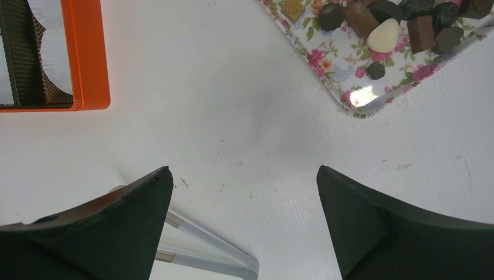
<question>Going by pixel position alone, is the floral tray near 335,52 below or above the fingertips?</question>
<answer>The floral tray near 335,52 appears above the fingertips in the image.</answer>
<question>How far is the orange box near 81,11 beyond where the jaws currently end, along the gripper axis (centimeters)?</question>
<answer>23.8 cm in the pointing direction.</answer>
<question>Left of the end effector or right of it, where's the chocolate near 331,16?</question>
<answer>Looks like right.</answer>
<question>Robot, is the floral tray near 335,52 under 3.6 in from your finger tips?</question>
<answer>No.</answer>
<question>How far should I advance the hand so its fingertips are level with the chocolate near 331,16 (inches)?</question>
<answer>7.8 in along the approach axis.</answer>
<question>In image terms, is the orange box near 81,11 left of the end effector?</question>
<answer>Yes.</answer>
